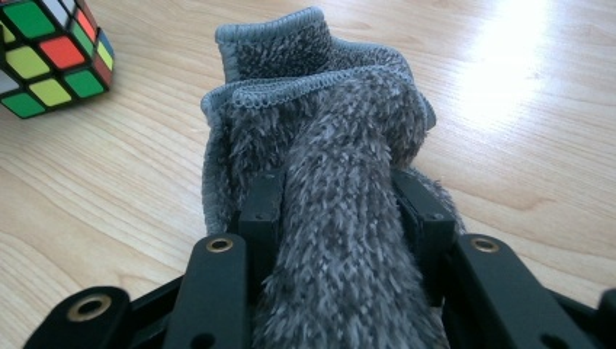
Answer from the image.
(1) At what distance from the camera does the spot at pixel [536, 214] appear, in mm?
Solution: Measured from the camera, the spot at pixel [536, 214] is 148 mm away.
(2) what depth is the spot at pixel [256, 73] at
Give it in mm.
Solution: The spot at pixel [256, 73] sits 118 mm from the camera.
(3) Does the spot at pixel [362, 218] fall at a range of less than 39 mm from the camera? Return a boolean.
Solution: False
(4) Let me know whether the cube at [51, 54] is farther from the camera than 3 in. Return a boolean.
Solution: True
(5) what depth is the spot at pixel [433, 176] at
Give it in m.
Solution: The z-distance from the camera to the spot at pixel [433, 176] is 0.161 m.
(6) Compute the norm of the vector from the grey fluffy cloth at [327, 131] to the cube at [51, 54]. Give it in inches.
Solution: The real-world distance between the grey fluffy cloth at [327, 131] and the cube at [51, 54] is approximately 6.8 in.
